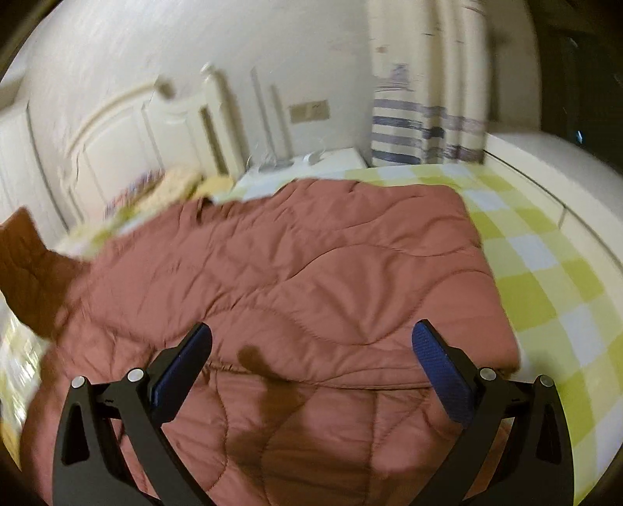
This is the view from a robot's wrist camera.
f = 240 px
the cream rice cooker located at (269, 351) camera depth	No cream rice cooker in view.
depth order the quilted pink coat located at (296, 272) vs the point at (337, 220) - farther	The point at (337, 220).
